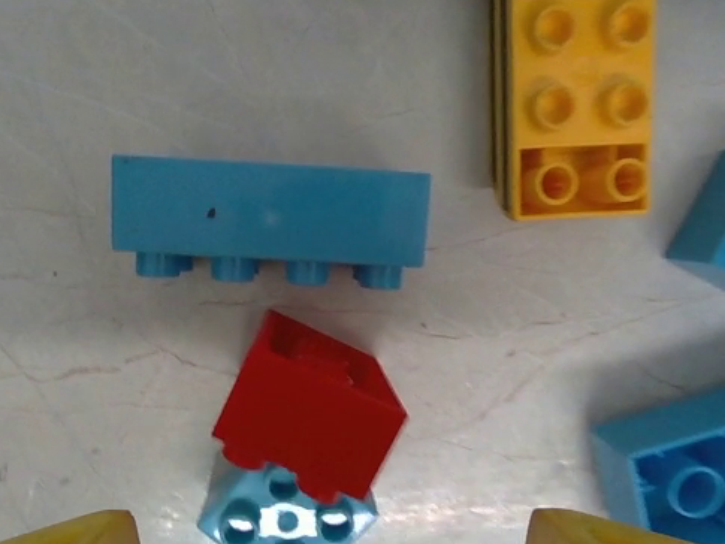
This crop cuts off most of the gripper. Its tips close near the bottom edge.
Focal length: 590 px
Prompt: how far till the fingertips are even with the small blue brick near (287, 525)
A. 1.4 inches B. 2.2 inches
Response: A

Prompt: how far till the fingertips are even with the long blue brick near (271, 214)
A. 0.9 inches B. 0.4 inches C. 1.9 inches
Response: C

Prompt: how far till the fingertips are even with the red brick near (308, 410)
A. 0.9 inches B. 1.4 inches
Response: A

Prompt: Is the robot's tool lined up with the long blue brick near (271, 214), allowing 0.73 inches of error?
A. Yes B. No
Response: B

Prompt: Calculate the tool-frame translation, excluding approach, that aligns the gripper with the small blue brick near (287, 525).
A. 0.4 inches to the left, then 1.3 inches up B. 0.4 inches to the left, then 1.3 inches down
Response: B

